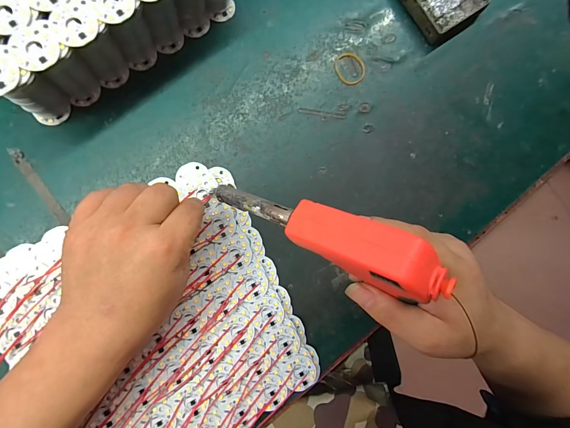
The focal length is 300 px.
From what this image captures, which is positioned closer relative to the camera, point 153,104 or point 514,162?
point 153,104

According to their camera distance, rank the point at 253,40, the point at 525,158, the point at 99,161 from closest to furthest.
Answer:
the point at 99,161 → the point at 253,40 → the point at 525,158

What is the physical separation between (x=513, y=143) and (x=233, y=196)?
320 mm

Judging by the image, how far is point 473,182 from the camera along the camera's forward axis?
324 millimetres

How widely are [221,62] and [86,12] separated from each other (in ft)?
0.375

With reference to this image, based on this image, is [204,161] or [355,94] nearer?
[204,161]

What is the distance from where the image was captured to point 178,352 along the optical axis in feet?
0.857

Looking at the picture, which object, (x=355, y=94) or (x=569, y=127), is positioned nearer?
(x=355, y=94)

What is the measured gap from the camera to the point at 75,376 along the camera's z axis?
0.185 metres

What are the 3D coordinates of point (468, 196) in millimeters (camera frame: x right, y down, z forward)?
(197, -18, 324)

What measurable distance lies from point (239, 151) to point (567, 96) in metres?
0.390

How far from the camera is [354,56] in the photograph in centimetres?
31.9

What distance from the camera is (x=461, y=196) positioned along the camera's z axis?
0.325m

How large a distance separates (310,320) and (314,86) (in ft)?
0.766

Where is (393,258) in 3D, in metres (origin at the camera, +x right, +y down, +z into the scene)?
(0.054, 0.022, 0.151)

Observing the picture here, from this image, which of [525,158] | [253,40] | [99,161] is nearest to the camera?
[99,161]

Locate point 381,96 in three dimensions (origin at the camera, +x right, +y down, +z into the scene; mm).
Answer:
(102, -124, 318)

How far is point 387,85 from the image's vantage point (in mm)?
321

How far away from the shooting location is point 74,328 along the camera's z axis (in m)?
0.188

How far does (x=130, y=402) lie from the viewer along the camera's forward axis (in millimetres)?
252

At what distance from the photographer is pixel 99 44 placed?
23.1 centimetres

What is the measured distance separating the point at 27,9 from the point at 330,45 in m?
0.251

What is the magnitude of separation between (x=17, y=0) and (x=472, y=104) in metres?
0.412
